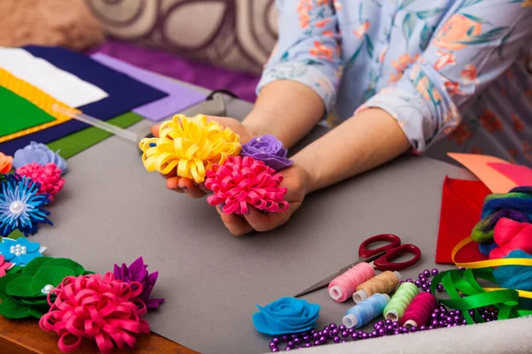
As the crow flies, the pink thread spool @ (x=350, y=281) to the scissors with red handle @ (x=377, y=257) is 2.7 in.
The distance between the lens and the blue thread spool @ (x=365, y=311) is 31.9 in.
Ranking pixel (x=43, y=90) and the green thread spool @ (x=400, y=301) by depth, the farther comes out as pixel (x=43, y=90).
